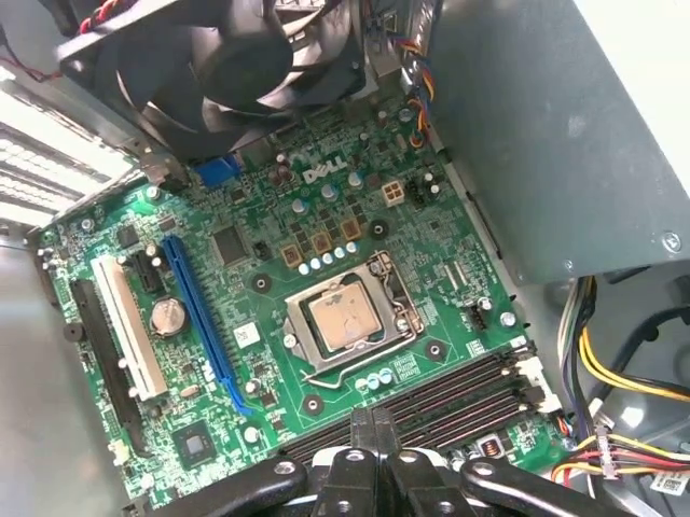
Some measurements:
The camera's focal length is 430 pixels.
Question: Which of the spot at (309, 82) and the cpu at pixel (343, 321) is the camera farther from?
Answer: the cpu at pixel (343, 321)

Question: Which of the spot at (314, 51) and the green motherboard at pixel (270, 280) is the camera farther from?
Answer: the green motherboard at pixel (270, 280)

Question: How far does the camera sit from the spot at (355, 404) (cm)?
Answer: 24cm

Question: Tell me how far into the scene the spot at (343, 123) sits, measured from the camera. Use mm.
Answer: 257mm

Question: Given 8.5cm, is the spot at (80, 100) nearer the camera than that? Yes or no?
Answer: no

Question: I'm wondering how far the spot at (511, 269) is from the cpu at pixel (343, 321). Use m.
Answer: 0.10m

